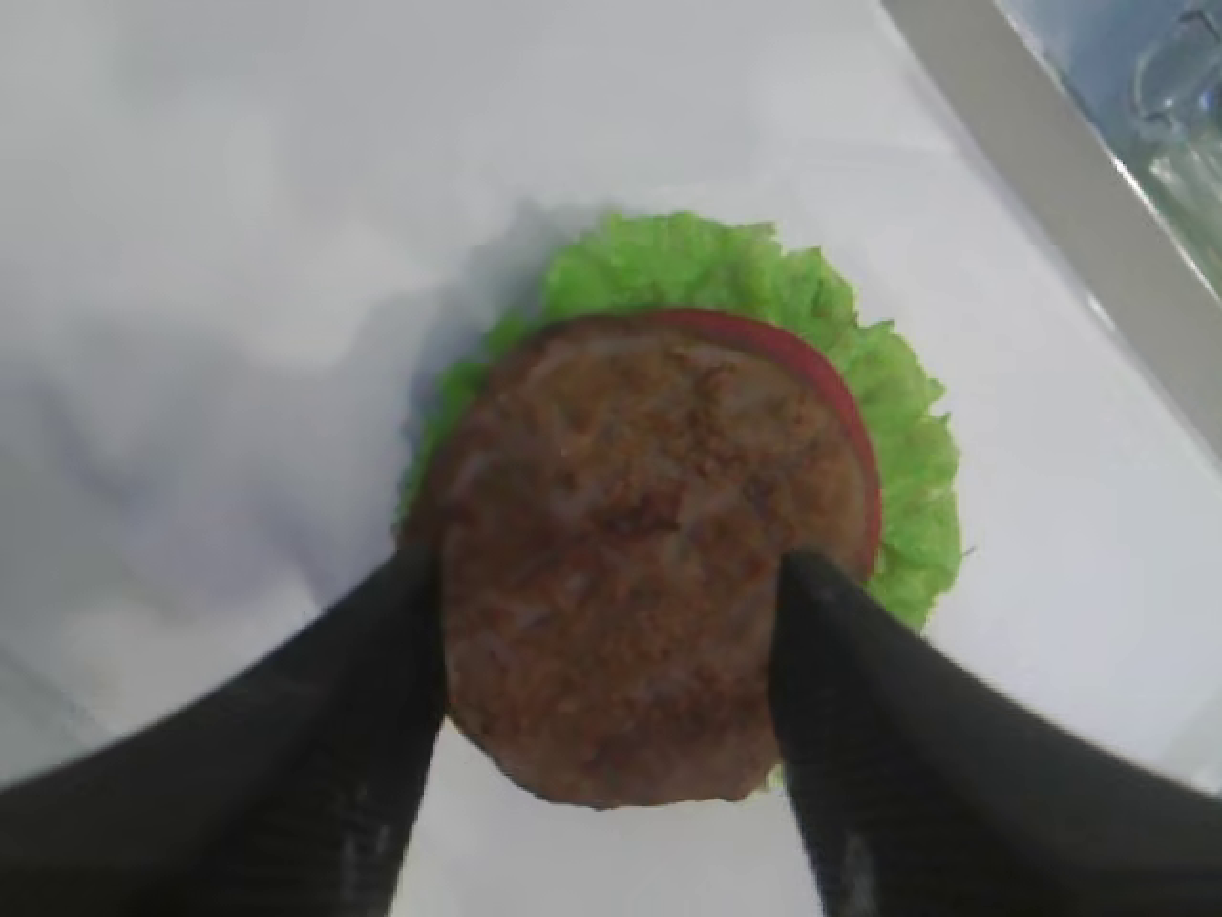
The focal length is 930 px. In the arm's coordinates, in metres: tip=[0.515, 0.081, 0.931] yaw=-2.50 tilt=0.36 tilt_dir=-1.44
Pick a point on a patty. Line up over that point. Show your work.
Patty: at (659, 575)
Where the gripper would land: (578, 621)
Gap right in the picture ≈ 0.013 m
Gap up in the picture ≈ 0.006 m
Picture right, in the arm's axes = (cos(yaw), sin(yaw)) = (cos(-2.50), sin(-2.50)) = (-0.801, -0.598)
Picture up, in the arm's axes = (-sin(yaw), cos(yaw)) = (0.598, -0.801)
Move = gap right × picture right + gap up × picture up = 0.013 × (-0.801, -0.598) + 0.006 × (0.598, -0.801) = (-0.007, -0.013) m
Target = tip + move = (0.515, 0.081) + (-0.007, -0.013) = (0.508, 0.068) m
Length of the move = √((-0.007)² + (-0.013)²) = 0.015 m
Lined up before moving (within 0.02 m)? 0.015 < 0.02, so yes
